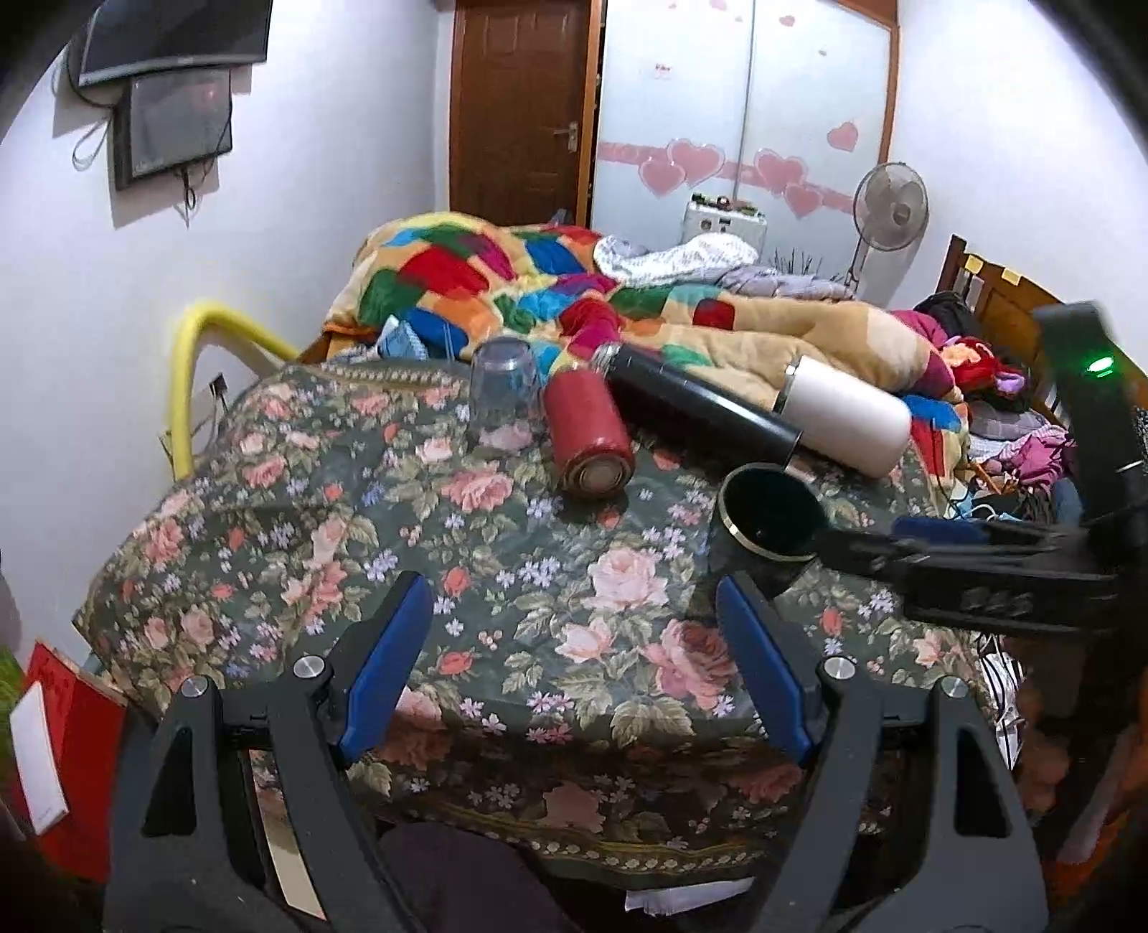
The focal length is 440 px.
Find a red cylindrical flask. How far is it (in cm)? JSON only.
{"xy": [587, 432], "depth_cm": 32.7}
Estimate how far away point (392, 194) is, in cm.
189.3
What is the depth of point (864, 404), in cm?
34.6
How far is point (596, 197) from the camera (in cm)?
190.4
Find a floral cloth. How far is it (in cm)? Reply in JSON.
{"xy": [575, 717], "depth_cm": 22.8}
